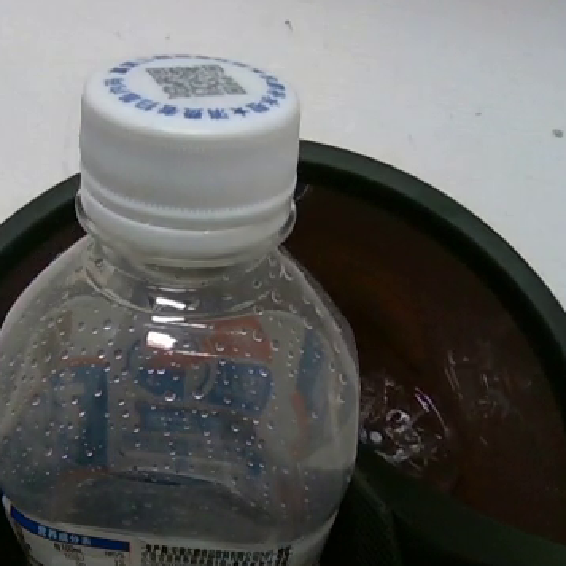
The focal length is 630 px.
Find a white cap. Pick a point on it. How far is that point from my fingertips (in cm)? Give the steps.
Where the fingertips would meet: at (176, 427), depth ≈ 14.9 cm
White cap: at (189, 137), depth ≈ 8.3 cm
Forward = object depth - fingertip depth = 8.3 - 14.9 = -6.6 cm
Right of the fingertips ≈ 0.5 cm
Down from the fingertips ≈ -4.6 cm
Straight-line distance = √(forward² + right² + down²) = √((-6.6)² + 0.5² + (-4.6)²) = 8.1 cm
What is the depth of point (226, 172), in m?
0.086
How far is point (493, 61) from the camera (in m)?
0.442
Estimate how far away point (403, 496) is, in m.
0.094
